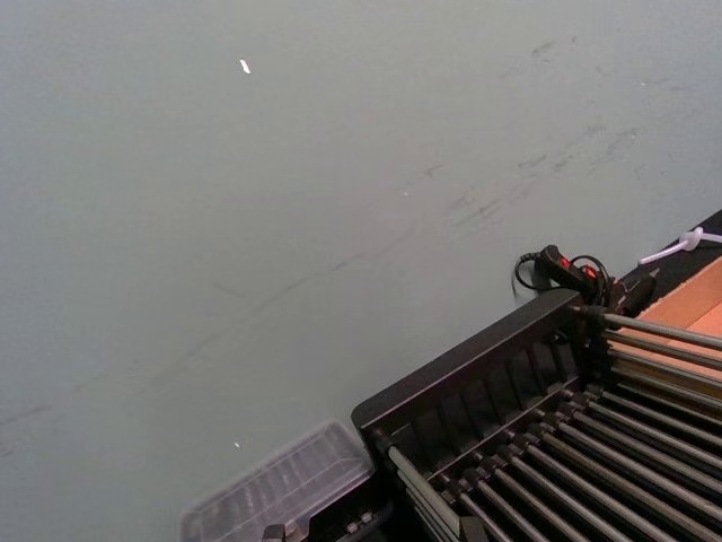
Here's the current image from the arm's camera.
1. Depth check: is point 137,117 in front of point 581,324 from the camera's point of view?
Yes
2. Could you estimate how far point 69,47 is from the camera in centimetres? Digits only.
32
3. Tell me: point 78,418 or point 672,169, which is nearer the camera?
point 78,418
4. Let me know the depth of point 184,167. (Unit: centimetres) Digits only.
36
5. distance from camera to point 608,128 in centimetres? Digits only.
51
